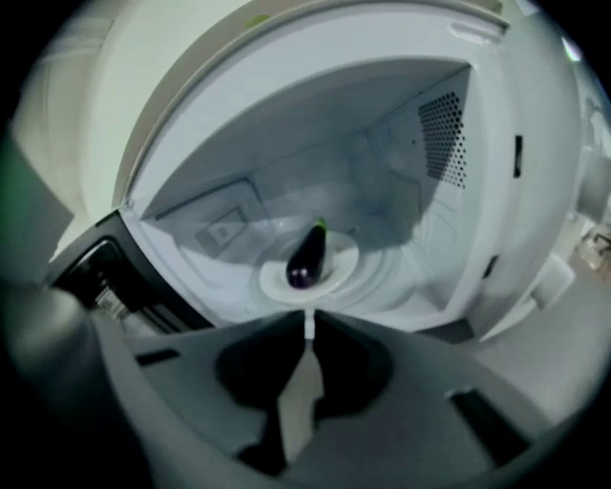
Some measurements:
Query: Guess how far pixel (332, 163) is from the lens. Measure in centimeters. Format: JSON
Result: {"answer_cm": 27}
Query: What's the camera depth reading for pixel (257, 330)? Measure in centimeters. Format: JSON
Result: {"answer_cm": 6}
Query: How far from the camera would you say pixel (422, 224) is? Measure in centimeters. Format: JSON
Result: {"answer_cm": 13}
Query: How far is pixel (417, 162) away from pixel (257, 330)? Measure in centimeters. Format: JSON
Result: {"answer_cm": 17}
